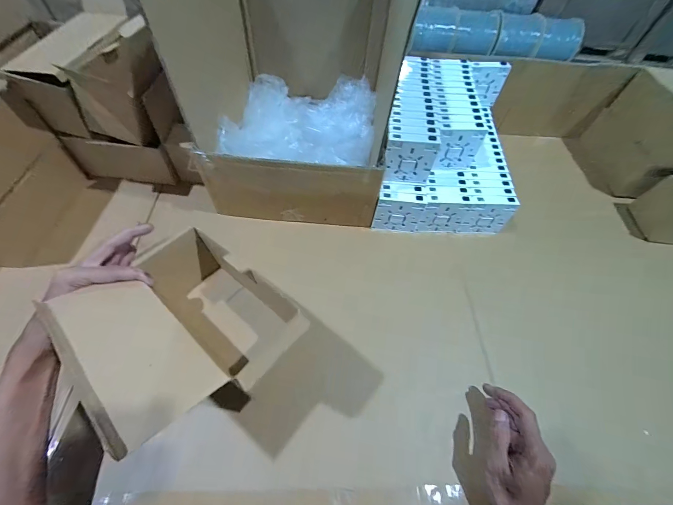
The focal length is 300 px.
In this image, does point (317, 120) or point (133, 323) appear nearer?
point (133, 323)

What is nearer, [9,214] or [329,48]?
[9,214]

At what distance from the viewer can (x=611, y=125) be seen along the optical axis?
2.241 feet

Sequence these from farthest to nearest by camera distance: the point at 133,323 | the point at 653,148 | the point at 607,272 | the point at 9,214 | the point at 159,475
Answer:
the point at 607,272 > the point at 653,148 > the point at 9,214 > the point at 159,475 > the point at 133,323

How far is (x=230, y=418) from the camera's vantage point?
39.7 cm

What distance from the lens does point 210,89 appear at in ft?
2.36

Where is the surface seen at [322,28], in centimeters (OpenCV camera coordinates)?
(-2.7, -42.9, 56.9)

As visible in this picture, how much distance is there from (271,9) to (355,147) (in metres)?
0.29

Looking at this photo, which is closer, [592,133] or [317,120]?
[317,120]

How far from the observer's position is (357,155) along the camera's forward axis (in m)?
0.57

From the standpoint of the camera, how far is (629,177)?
634 millimetres

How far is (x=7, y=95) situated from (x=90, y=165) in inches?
5.76

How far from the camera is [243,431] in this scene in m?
0.39

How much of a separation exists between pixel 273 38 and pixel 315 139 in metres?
0.22

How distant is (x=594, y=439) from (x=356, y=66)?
3.009 feet

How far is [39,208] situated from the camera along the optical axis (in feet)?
1.68

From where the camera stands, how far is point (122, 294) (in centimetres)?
31.8

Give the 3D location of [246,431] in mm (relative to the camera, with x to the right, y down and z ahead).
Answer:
(-118, 234, 391)

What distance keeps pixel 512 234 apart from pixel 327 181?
2.136 feet

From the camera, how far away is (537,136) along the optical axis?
795mm

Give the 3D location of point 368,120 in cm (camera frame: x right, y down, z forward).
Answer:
(6.4, -26.7, 60.2)

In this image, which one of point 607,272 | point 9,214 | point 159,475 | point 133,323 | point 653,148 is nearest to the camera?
point 133,323

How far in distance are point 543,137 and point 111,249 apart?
3.193ft
